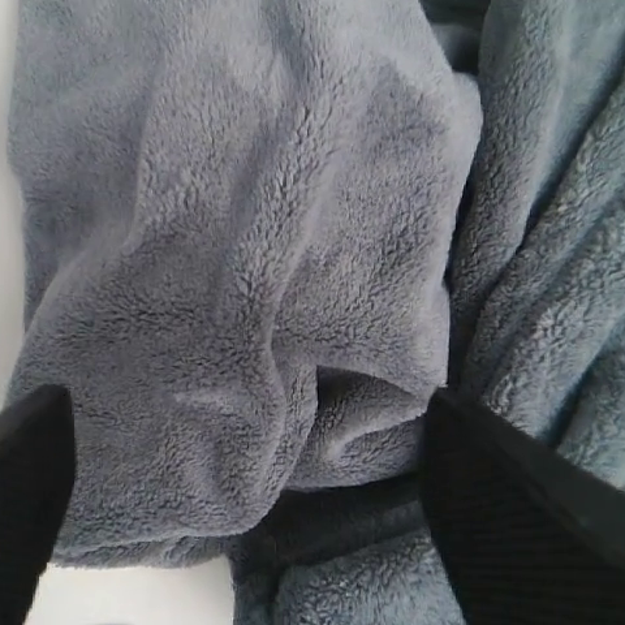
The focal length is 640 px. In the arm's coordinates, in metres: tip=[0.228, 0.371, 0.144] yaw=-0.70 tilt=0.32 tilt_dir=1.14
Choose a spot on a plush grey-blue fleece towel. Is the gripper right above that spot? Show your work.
Plush grey-blue fleece towel: pixel (309, 214)
Spot straight below the gripper: (261, 389)
Error right in the image ≈ 0.012 m
Error up in the image ≈ 0.051 m
Image right, in the arm's axes = (cos(yaw), sin(yaw)) = (cos(-0.70), sin(-0.70)) = (0.765, -0.644)
Image up, in the arm's axes = (-sin(yaw), cos(yaw)) = (0.644, 0.765)
Move = error right × image right + error up × image up = 0.012 × (0.765, -0.644) + 0.051 × (0.644, 0.765) = (0.042, 0.031) m
New position = tip + move = (0.228, 0.371) + (0.042, 0.031) = (0.270, 0.402) m
Length of the move = √(0.042² + 0.031²) = 0.052 m
Lined up (within 0.02 m)? 0.052 ≥ 0.02, so no
